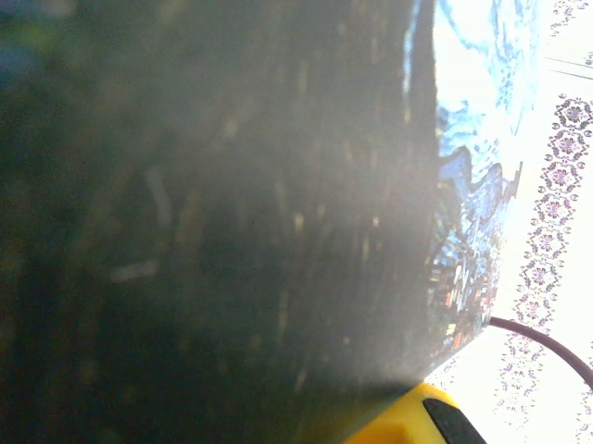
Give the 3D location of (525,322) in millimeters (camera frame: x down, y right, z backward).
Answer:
(166, 401, -614)

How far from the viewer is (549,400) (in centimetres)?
59.7

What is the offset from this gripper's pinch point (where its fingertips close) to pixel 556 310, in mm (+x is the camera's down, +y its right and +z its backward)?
(111, 452, -520)

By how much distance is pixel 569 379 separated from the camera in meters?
0.599

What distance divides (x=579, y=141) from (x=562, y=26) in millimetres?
205

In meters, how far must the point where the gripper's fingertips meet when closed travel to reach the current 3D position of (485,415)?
0.667

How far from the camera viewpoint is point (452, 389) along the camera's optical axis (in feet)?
1.998

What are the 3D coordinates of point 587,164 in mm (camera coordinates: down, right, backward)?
(-108, 527, -638)

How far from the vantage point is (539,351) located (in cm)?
60.8

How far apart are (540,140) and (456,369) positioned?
1.422 ft

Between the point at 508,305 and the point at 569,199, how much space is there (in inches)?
8.60

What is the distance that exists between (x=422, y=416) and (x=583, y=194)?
763mm

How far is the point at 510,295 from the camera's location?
0.621 metres

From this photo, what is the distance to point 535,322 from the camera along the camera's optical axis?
0.613 meters

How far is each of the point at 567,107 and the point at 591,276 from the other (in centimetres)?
30.2

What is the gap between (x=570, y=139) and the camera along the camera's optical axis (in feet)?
2.115

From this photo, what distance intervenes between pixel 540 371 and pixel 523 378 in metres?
0.031

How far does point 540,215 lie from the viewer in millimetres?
633

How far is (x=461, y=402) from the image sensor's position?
1.988ft

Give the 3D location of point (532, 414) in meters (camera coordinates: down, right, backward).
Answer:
(0.315, 0.401, -0.597)
